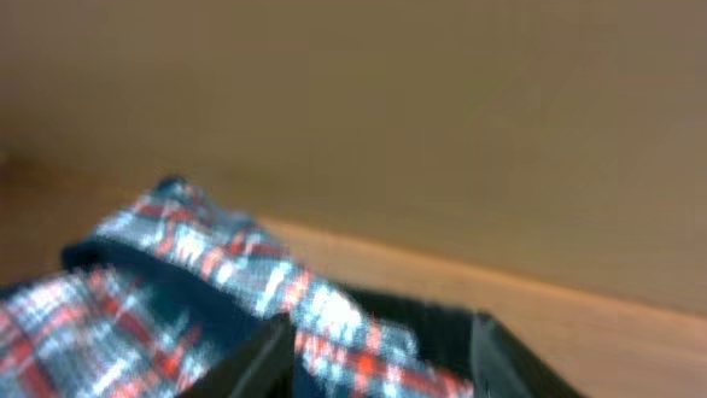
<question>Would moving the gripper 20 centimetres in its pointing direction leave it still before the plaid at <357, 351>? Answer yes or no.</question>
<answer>no</answer>
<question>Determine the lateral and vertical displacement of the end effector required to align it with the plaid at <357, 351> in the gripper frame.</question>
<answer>You'd move 0.5 inches left and 3.2 inches down.</answer>
